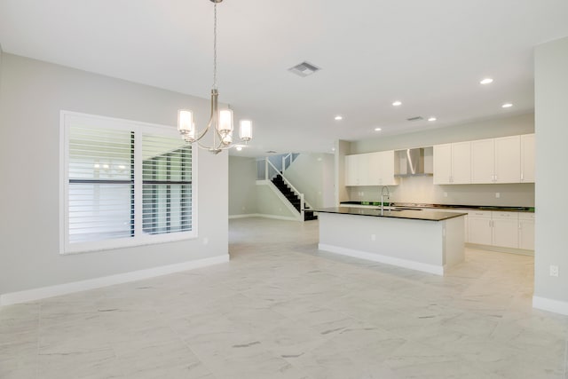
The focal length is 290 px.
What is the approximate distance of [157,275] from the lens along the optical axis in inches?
178

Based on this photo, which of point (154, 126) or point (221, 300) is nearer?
point (221, 300)

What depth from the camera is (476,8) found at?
8.46 ft

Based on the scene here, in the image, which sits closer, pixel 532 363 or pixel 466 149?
pixel 532 363

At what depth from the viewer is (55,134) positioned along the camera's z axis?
12.1 feet

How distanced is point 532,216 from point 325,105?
179 inches

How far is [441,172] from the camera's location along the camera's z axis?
710cm

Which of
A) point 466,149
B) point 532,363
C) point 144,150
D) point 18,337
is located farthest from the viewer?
point 466,149

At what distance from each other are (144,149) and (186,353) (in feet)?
10.2

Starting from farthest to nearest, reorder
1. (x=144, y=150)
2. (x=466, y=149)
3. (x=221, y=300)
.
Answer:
(x=466, y=149) → (x=144, y=150) → (x=221, y=300)

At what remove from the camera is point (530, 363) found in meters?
2.24

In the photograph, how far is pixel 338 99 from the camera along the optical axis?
17.0 ft

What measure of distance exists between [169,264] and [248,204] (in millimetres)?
9081

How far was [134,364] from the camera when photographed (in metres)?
2.24

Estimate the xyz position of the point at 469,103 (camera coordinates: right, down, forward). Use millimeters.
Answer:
(3371, -1569, 5332)

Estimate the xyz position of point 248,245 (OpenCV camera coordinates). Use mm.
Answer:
(-834, 1331, 6965)

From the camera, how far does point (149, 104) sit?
4.47 m

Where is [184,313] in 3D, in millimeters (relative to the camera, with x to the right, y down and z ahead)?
(-1080, 1344, 3166)

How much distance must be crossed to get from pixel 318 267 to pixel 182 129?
3.27 metres

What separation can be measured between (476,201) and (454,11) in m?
5.63

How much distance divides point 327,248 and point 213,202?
2.68m

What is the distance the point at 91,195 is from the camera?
3.96 metres

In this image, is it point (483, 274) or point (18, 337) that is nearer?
point (18, 337)
